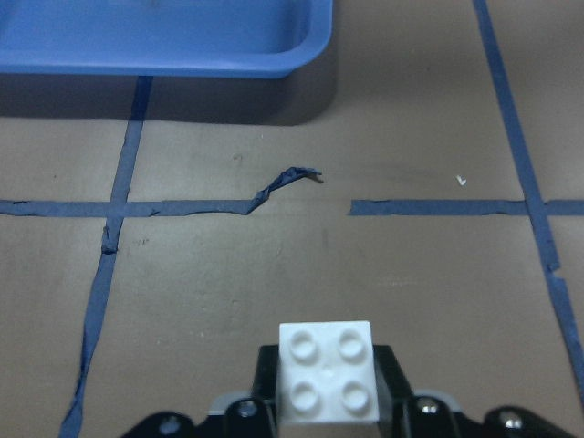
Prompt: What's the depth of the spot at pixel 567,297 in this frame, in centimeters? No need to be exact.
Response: roughly 24 centimeters

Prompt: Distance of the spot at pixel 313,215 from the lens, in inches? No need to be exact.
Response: roughly 10 inches

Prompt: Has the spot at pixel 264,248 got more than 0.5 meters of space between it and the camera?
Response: nope

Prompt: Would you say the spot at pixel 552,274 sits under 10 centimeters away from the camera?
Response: nope

